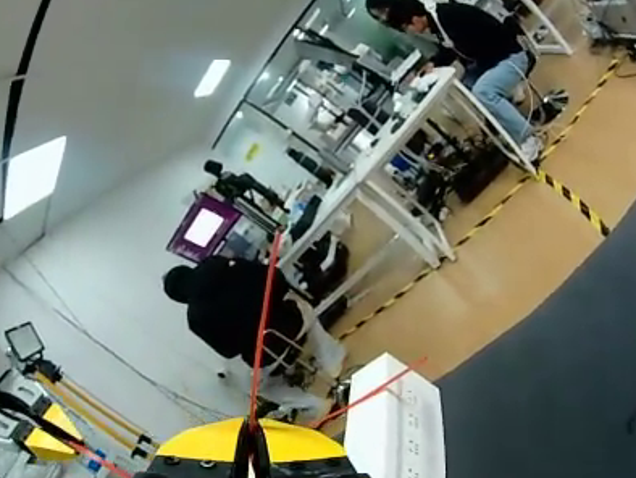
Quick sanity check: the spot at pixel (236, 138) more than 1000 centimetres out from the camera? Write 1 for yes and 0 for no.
0
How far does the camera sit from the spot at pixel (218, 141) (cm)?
555.0 centimetres.
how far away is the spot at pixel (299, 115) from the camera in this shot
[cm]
565.2 centimetres.
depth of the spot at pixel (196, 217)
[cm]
238.2 centimetres.
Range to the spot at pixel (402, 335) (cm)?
186.0 centimetres.
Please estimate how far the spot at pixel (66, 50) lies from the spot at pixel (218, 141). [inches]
161.6 inches.
